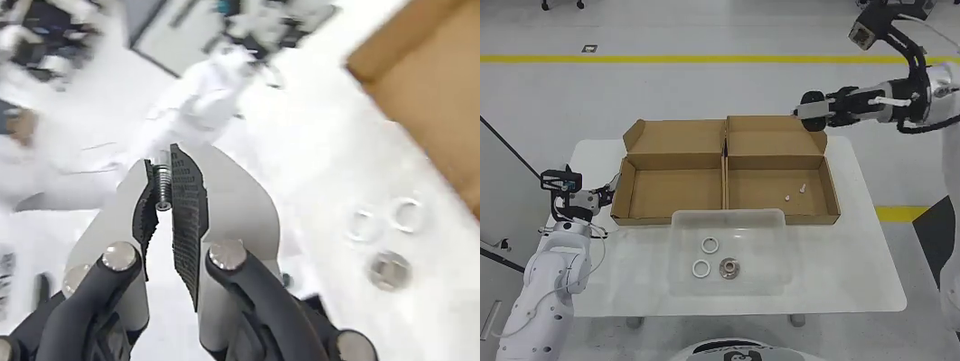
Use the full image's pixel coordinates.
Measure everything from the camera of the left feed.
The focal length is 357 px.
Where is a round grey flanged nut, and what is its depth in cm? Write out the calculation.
Location: (389, 268)
Endpoints: (369, 271), (410, 271)
Span in pixels = 410 − 369 = 41 px
True span ≈ 5.6 cm
Depth = focal length × true span / span in pixels = 357 × 5.6 / 41 = 48.8 cm
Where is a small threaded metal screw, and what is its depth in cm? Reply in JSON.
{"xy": [161, 183], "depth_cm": 12.8}
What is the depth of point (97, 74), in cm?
400.0
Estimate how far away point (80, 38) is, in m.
4.050
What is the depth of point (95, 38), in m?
4.148
